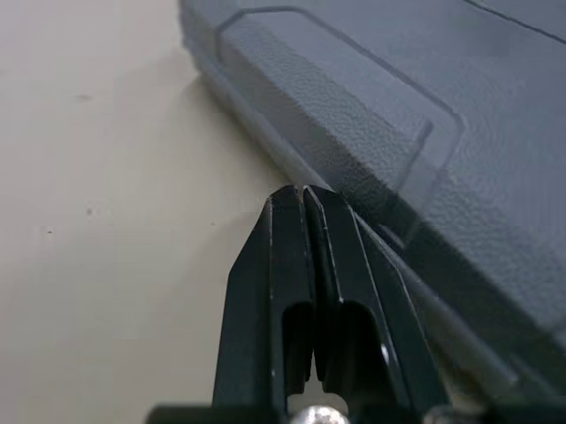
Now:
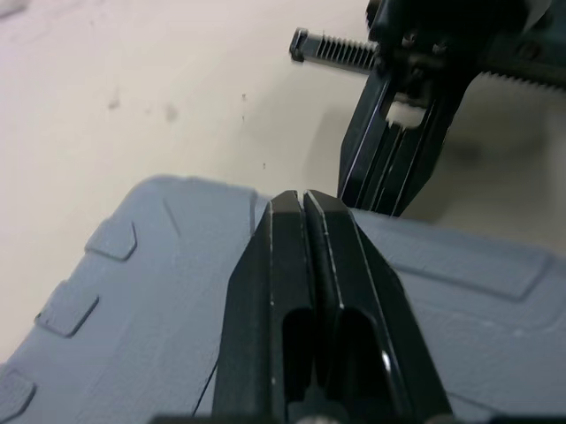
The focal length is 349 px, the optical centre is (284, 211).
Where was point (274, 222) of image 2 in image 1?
on the gripper
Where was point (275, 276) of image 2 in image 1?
on the gripper
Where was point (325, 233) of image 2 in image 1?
on the gripper
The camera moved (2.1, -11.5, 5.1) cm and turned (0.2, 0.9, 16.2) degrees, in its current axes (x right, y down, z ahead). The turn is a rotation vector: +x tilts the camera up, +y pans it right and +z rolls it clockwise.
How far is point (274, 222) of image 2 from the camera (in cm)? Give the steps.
In image 1: it moves with the camera, so can't triangulate
Depth ~ 7.1 cm
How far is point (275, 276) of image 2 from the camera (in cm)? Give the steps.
In image 1: it moves with the camera, so can't triangulate
Depth ~ 6.0 cm
